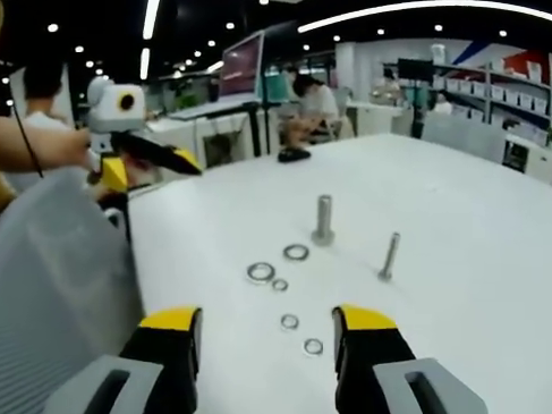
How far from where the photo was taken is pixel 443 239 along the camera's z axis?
0.988ft

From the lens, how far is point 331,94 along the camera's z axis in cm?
217.6

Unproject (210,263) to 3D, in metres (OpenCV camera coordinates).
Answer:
(-0.083, 0.073, 0.293)

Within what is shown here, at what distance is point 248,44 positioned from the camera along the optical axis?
2.398 feet

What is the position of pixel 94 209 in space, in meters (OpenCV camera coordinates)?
(-0.277, 0.005, 0.294)

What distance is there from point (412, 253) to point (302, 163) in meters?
0.422

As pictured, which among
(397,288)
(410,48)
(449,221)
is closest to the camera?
(397,288)

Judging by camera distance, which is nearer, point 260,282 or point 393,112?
point 260,282

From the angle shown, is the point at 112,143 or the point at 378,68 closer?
the point at 112,143

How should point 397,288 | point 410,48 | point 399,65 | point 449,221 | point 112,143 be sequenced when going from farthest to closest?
point 410,48
point 399,65
point 449,221
point 112,143
point 397,288

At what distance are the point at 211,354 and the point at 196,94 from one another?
4680mm

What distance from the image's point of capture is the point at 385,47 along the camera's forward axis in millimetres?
3643

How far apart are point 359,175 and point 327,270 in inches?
13.69

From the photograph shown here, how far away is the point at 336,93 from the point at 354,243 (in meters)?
2.662

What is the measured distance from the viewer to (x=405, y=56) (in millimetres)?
3469

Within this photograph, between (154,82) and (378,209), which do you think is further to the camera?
(154,82)

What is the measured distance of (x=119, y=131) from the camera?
0.262 metres

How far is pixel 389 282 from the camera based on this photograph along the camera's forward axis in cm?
24.4

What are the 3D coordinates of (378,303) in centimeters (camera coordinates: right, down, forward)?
(10.8, 10.0, 22.1)

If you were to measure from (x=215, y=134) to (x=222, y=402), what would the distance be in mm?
2089

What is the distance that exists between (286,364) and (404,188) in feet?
1.446

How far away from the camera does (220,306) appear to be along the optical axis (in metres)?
0.230

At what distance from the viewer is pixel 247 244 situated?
33.0 cm
